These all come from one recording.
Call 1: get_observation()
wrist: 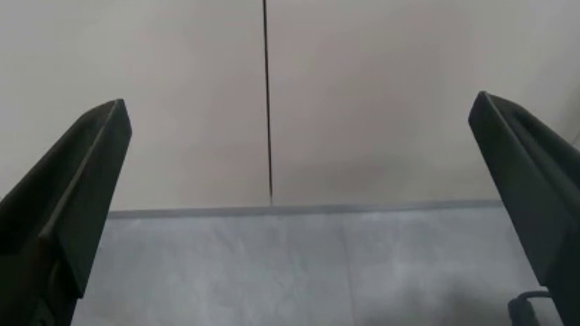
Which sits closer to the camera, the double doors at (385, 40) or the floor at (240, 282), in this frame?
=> the double doors
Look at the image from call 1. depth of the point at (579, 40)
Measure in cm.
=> 47.2 centimeters
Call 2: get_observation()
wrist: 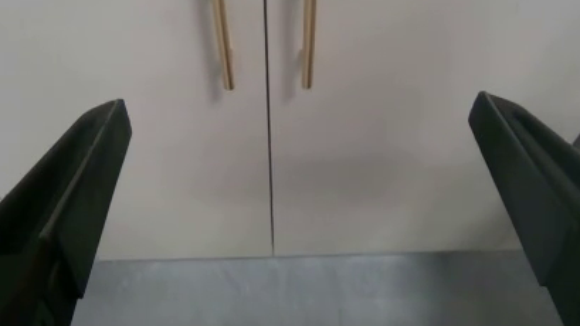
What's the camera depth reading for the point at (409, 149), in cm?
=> 59.7 centimeters
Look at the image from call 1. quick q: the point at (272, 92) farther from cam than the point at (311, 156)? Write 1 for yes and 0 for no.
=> 0
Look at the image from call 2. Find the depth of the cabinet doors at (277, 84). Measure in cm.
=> 48.7 centimeters
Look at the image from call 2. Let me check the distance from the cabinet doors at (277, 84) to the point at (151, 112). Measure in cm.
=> 14.6 centimeters
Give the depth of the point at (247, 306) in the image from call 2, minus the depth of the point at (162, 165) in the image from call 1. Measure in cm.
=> 27.5 centimeters
